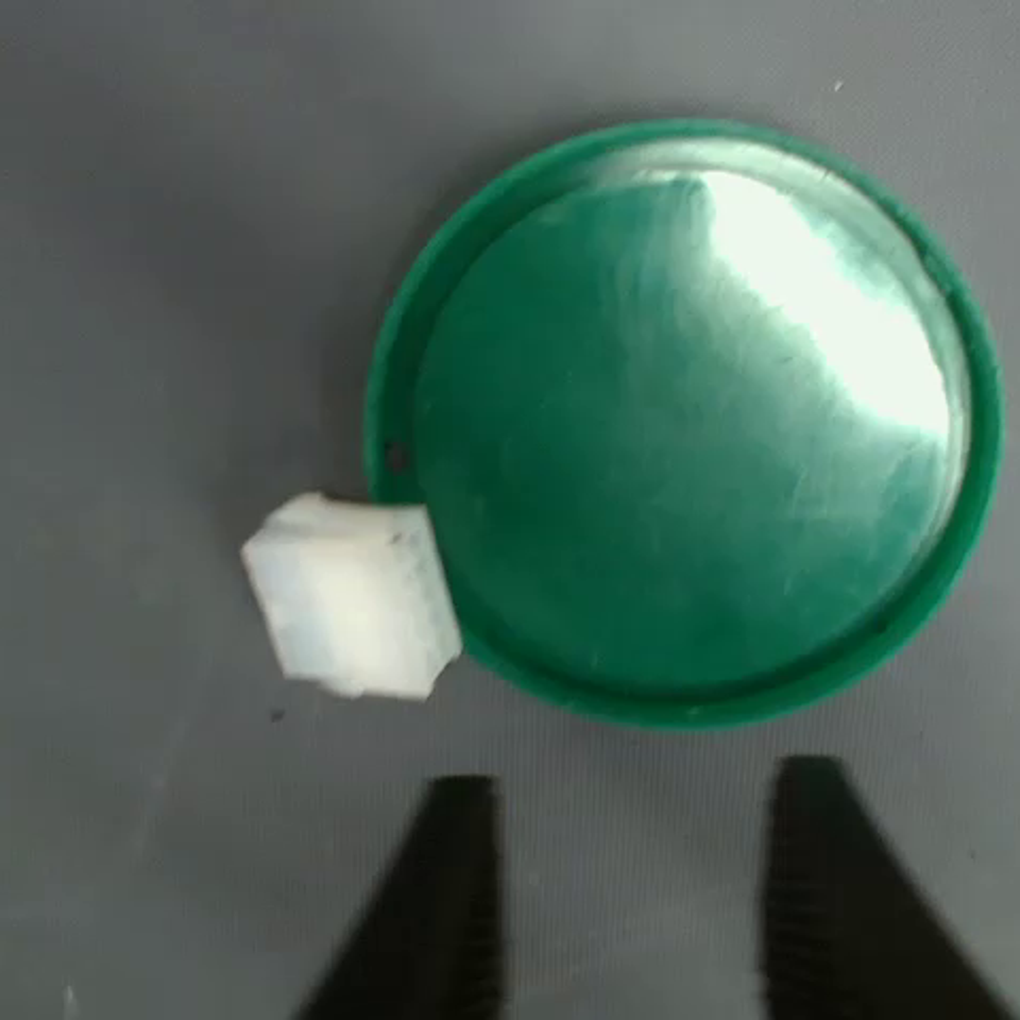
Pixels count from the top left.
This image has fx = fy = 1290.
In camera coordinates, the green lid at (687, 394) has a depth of 18 centimeters.
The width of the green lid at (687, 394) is 8 centimeters.
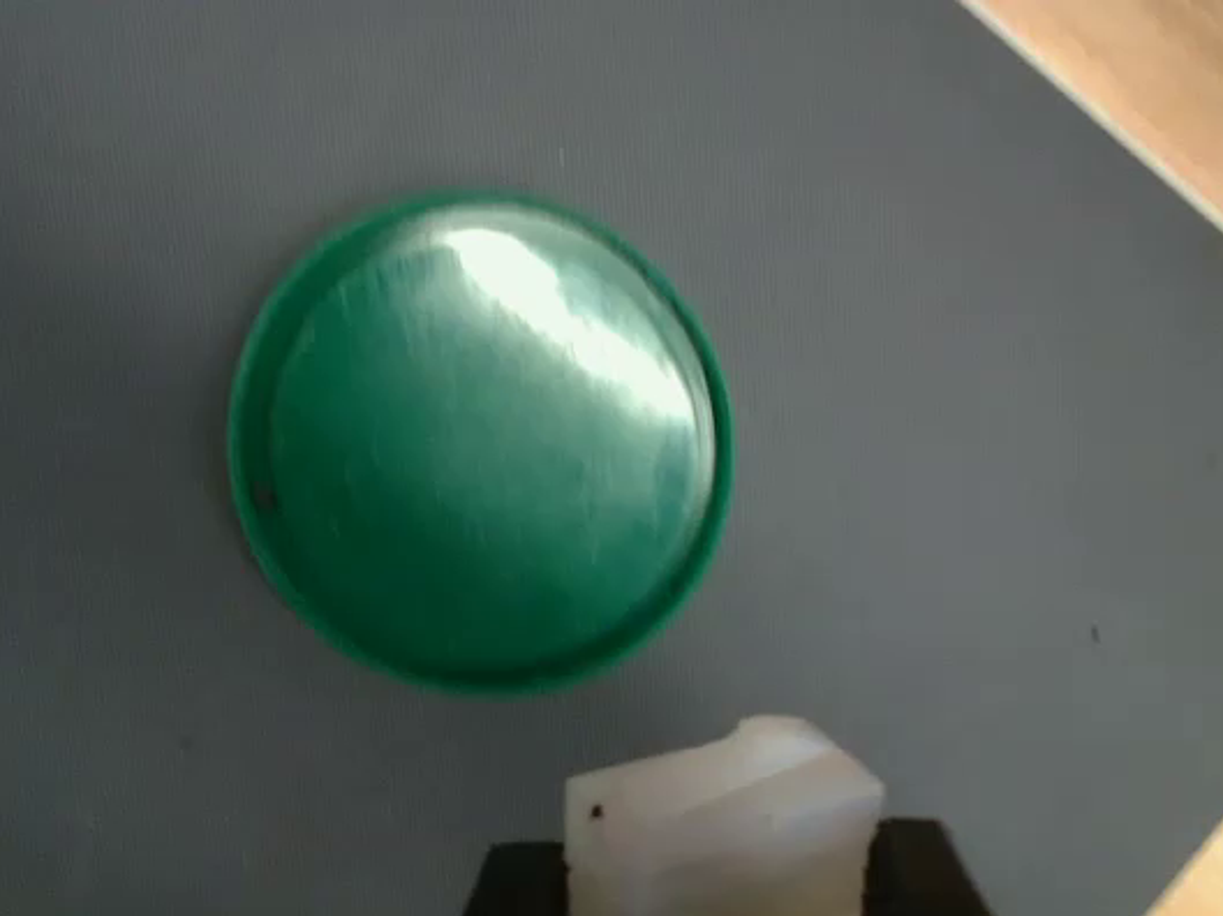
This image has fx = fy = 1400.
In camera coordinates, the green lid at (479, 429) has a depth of 25 centimeters.
